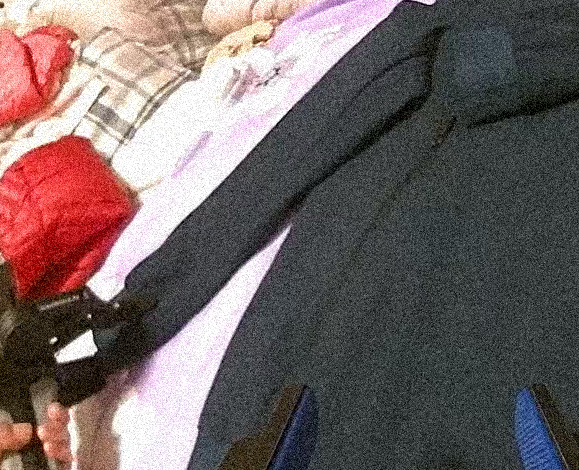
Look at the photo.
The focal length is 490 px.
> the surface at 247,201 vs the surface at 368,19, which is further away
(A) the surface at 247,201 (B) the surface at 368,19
(B)
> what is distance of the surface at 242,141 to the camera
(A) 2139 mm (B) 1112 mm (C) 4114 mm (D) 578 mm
(D)
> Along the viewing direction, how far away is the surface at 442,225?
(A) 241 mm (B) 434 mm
(A)
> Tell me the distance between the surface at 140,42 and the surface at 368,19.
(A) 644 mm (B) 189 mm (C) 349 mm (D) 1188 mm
(A)
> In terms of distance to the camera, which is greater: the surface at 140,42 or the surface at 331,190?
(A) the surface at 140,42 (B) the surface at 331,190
(A)
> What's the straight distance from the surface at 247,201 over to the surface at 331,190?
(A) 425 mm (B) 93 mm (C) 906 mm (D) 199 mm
(B)
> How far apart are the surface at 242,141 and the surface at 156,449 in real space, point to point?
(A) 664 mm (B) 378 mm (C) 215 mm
(B)
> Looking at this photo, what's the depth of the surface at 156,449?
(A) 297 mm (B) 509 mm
(A)
